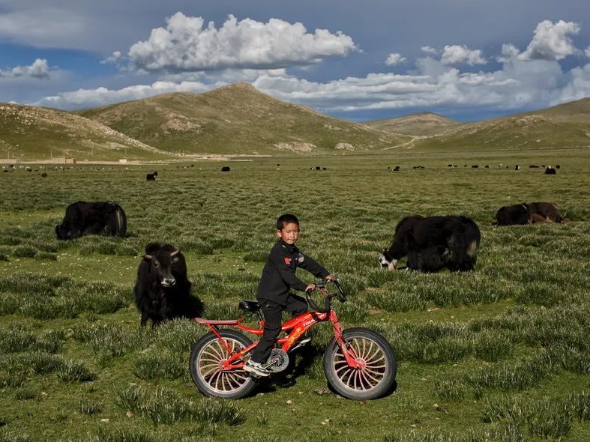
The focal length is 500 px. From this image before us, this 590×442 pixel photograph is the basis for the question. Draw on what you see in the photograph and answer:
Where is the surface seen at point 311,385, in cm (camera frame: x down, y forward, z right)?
(238, 734, 24)

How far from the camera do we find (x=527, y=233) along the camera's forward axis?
21.2 meters

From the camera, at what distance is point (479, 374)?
23.5 ft

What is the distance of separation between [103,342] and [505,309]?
8.21m

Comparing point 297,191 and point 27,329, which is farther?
point 297,191

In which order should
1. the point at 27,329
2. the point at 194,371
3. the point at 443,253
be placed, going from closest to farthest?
the point at 194,371, the point at 27,329, the point at 443,253

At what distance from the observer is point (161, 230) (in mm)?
23661

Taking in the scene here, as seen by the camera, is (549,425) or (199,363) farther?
(199,363)

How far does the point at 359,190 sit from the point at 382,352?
44729mm

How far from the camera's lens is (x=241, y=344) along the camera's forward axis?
705 centimetres

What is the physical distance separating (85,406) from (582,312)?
878 cm

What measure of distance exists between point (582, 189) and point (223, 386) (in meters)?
45.9

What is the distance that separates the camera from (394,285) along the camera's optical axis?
12849mm

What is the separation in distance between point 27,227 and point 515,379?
2386 cm

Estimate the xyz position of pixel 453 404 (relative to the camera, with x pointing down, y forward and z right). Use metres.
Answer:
(2.38, 6.60, 2.06)

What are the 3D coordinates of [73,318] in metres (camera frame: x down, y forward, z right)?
(2.15, 11.11, -4.86)

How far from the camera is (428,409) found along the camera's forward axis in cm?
649

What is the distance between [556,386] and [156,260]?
24.3ft

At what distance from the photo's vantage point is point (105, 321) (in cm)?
1094

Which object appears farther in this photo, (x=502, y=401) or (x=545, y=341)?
(x=545, y=341)

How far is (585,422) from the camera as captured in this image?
5.89 metres

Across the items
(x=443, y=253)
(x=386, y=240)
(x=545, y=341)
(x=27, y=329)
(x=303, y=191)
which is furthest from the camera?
(x=303, y=191)

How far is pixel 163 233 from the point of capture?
74.9 ft
